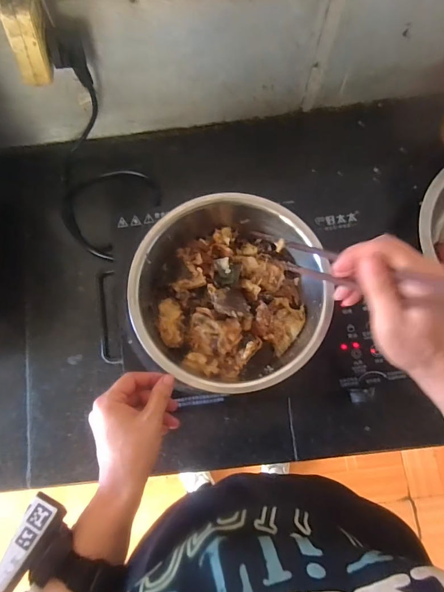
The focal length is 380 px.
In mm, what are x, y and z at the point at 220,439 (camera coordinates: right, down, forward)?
(-3, 200, 530)

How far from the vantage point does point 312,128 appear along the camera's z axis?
62.8 centimetres

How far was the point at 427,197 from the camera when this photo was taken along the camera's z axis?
21.16 inches

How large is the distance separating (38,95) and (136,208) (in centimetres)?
20.7

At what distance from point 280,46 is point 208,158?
0.595 ft

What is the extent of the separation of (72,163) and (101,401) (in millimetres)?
437

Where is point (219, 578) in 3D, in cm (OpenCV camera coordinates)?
(-0.2, 18.4, 24.5)

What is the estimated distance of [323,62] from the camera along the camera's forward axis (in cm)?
54.5

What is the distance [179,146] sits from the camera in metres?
0.621

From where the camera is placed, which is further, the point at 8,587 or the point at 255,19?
the point at 255,19

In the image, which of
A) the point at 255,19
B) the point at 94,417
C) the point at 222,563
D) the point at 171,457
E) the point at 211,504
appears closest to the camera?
the point at 222,563

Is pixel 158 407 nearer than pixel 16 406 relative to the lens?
Yes

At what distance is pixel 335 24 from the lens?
1.613 feet

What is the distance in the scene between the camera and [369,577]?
0.224 meters

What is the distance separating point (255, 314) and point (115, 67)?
375 mm

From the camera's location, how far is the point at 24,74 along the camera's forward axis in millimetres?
425

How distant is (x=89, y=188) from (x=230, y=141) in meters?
0.241

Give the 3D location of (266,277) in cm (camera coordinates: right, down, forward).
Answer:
(5.3, -2.1, 46.5)

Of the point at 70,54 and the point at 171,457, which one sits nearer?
the point at 70,54

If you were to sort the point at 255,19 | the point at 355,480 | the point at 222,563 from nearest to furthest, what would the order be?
the point at 222,563, the point at 255,19, the point at 355,480

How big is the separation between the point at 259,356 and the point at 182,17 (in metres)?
0.410

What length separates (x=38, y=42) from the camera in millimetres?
399

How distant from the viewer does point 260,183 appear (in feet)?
2.048
